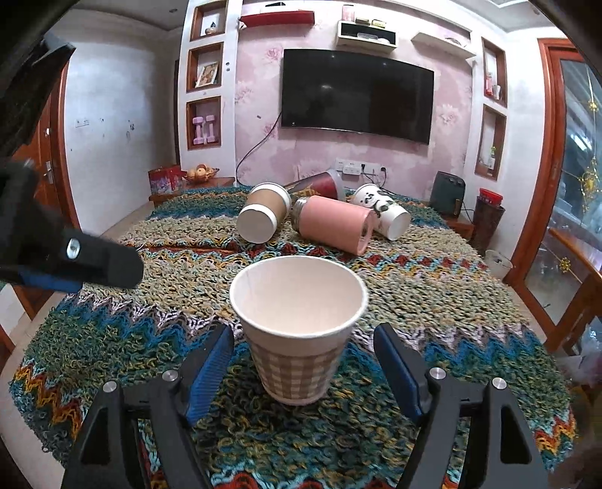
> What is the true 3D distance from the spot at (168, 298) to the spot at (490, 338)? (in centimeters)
35.4 cm
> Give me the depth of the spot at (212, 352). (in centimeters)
8.8 cm
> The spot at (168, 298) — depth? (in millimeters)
221 mm
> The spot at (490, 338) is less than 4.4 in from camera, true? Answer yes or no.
no
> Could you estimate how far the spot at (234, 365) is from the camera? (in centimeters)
16.6 cm
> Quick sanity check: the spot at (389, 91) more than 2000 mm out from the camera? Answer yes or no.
no
